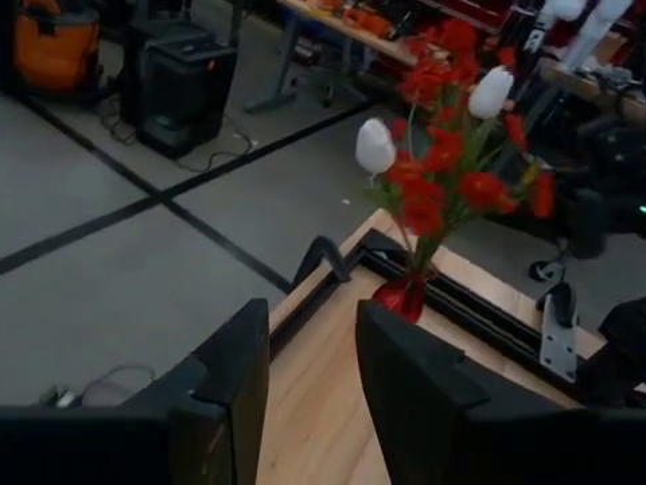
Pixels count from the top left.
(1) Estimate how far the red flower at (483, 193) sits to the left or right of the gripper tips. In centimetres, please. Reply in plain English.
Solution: Laterally, the red flower at (483, 193) lies away from the gripper tips by 17.8 centimetres to the right.
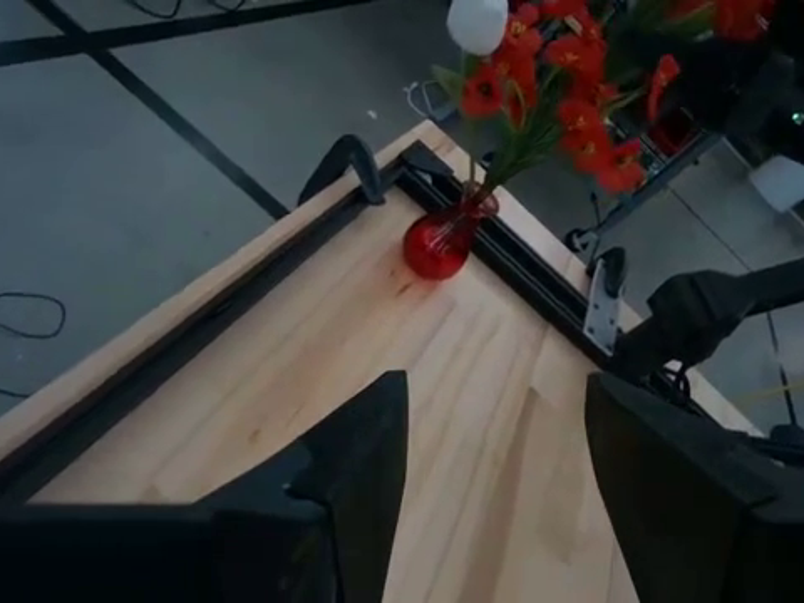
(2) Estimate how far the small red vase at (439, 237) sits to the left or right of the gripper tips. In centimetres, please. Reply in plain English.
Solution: Laterally, the small red vase at (439, 237) lies away from the gripper tips by 2.8 centimetres to the left.
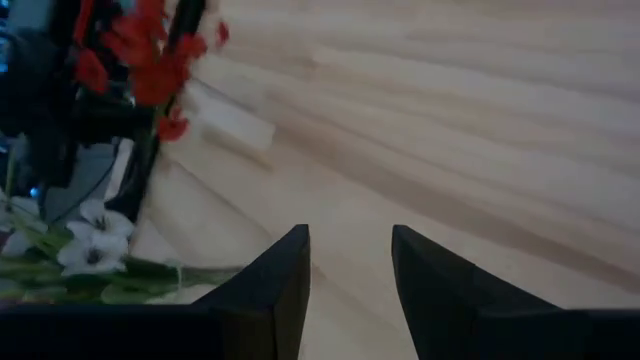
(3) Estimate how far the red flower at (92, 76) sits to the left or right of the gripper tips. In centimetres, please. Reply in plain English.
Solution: Laterally, the red flower at (92, 76) lies away from the gripper tips by 29.6 centimetres to the left.
